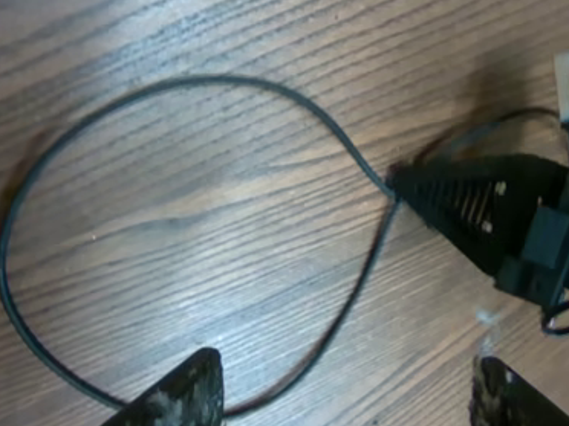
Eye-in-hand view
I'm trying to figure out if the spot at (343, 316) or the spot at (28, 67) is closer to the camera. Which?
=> Of the spot at (28, 67) and the spot at (343, 316), the one nearer the lens is the spot at (28, 67).
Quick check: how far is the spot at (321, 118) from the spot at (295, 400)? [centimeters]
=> Straight-line distance, the spot at (321, 118) to the spot at (295, 400): 17.8 cm.
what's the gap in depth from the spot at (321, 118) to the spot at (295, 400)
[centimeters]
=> The additional distance from the camera to the spot at (295, 400), beyond the spot at (321, 118), is 4.7 cm.
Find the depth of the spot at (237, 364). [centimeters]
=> From where the picture was taken, the spot at (237, 364) is about 29.7 cm away.
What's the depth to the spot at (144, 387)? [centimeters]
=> Seen from the camera, the spot at (144, 387) lies at a depth of 28.3 cm.
